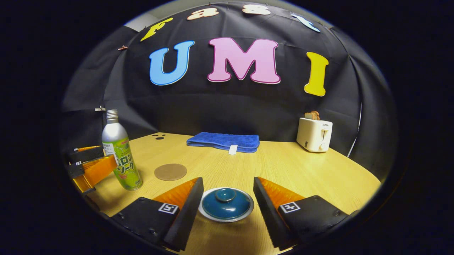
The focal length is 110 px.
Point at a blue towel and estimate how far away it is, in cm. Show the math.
Pixel: (220, 141)
Edges: (187, 140), (259, 144)
Span in pixels = sqrt((259 - 187)^2 + (144 - 140)^2) = 72 px
Physical span: about 36.6 cm
Depth = focal length * physical span / span in pixels = 110 * 36.6 / 72 = 55.9 cm
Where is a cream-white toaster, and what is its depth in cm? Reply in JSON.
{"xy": [314, 129], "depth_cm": 41.4}
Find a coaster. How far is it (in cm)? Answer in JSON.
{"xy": [171, 172], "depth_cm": 26.8}
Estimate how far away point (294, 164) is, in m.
0.343
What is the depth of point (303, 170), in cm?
28.8
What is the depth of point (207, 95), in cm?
57.9
